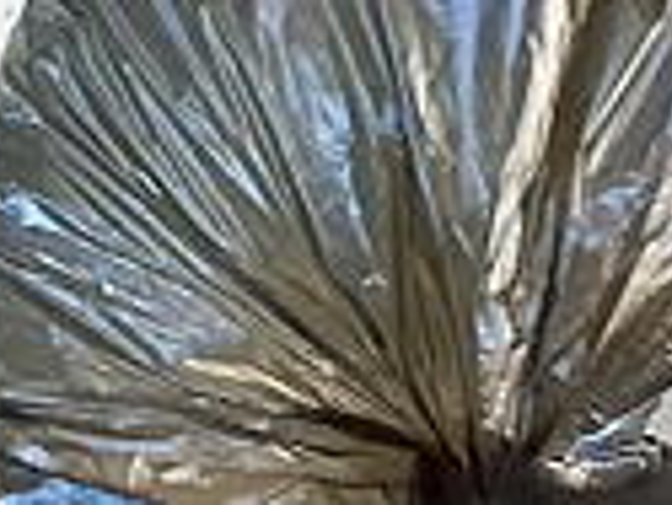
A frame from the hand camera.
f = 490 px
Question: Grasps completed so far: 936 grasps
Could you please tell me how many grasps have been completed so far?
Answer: So far, 936 grasps have been completed.

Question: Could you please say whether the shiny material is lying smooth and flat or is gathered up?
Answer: It is gathered up, with creases spreading out from one point.

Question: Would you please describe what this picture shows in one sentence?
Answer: A blurry close-up shows shiny, grey-brown, plastic-like film with many creases fanning out from a dark point near the bottom.

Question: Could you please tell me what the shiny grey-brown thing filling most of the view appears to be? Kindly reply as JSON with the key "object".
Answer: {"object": "sheet or bag of thin plastic-like film"}

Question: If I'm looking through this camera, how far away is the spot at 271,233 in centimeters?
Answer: It's about 13.2 cm away.

